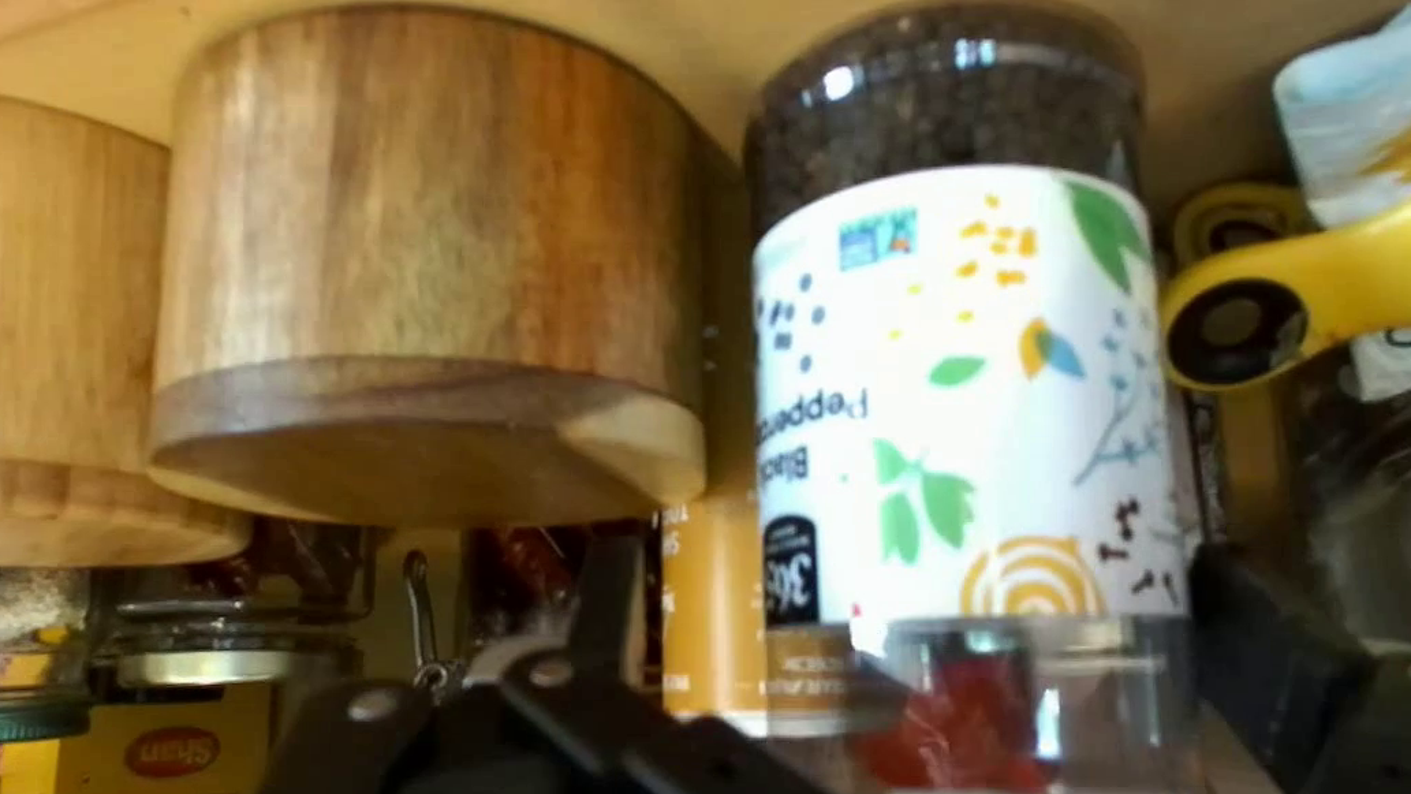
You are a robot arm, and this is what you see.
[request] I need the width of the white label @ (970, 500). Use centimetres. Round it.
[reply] Probably around 6 centimetres.
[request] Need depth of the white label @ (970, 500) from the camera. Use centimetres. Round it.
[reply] Maybe 14 centimetres.
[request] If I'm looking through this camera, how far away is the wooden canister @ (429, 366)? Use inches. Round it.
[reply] I'd estimate 5 inches.
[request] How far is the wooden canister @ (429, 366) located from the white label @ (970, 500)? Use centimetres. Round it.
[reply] Best guess: 8 centimetres.
